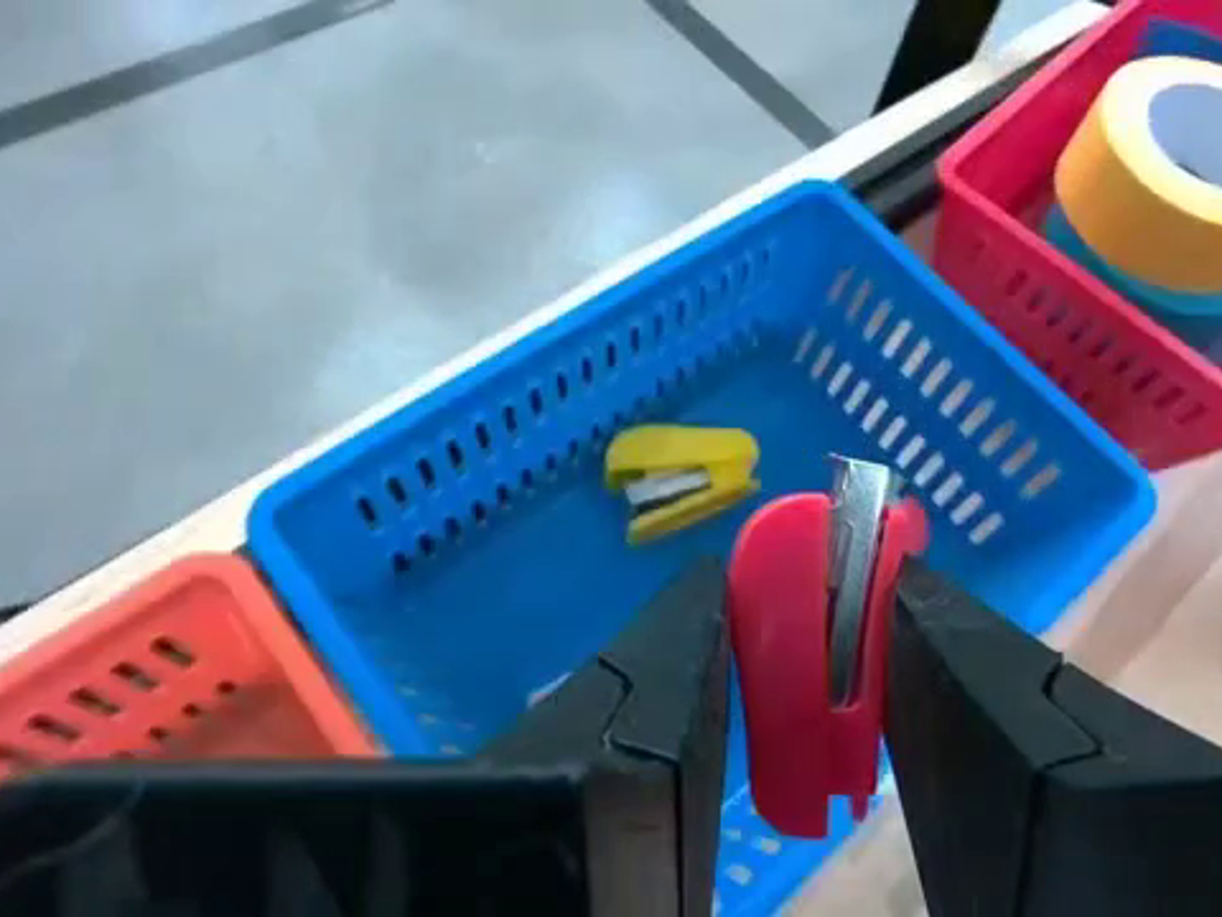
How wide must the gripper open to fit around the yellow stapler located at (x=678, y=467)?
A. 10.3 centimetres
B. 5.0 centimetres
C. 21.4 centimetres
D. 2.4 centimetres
D
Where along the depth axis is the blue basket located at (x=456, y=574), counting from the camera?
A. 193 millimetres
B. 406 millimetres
A
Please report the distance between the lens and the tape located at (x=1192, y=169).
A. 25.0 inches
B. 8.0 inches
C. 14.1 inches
B
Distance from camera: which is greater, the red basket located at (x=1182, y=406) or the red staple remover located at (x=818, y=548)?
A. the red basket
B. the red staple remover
A
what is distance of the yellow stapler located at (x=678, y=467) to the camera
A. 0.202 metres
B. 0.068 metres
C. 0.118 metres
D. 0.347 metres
A
